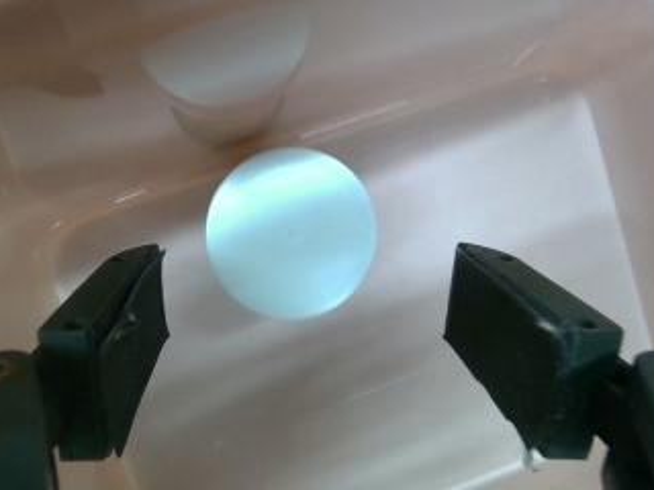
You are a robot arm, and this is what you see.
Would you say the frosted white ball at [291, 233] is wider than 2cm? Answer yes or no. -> Yes.
